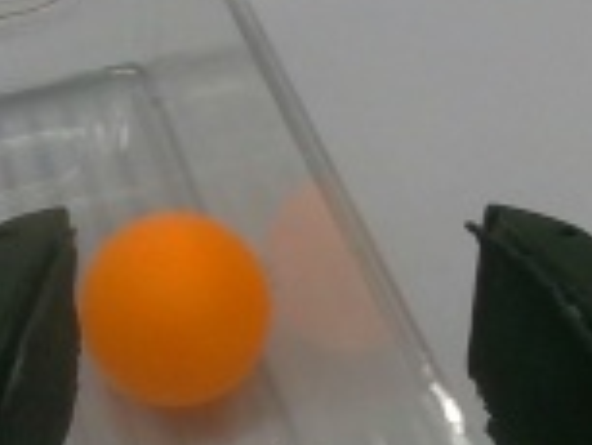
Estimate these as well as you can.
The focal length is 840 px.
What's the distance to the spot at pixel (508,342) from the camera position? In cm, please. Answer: 9.4
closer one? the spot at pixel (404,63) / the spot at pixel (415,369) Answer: spot at pixel (415,369)
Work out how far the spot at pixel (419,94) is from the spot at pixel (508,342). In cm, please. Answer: 16.8
